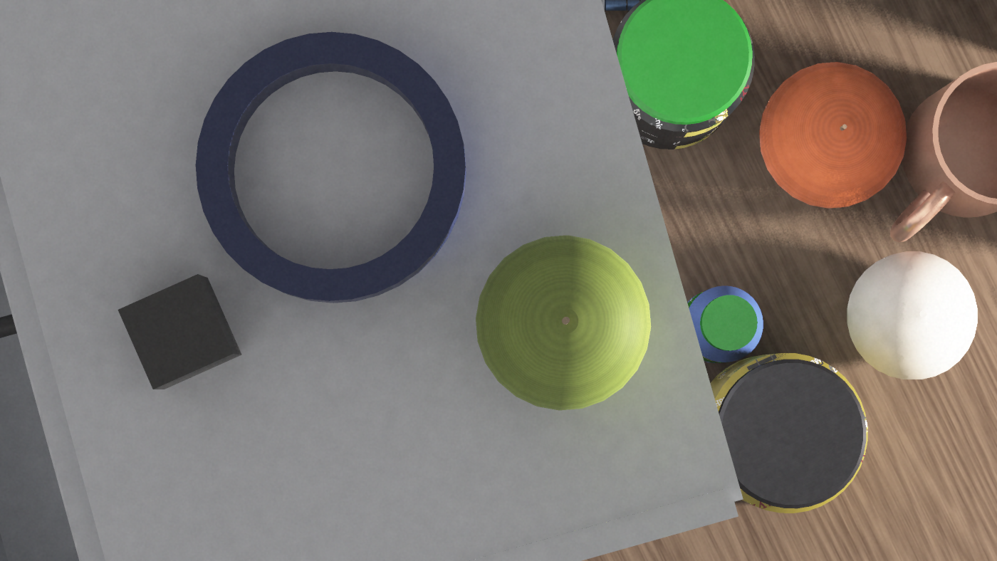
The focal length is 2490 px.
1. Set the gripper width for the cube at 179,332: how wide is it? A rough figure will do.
3 cm
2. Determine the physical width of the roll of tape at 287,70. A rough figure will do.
10 cm
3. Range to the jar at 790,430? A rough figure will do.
131 cm
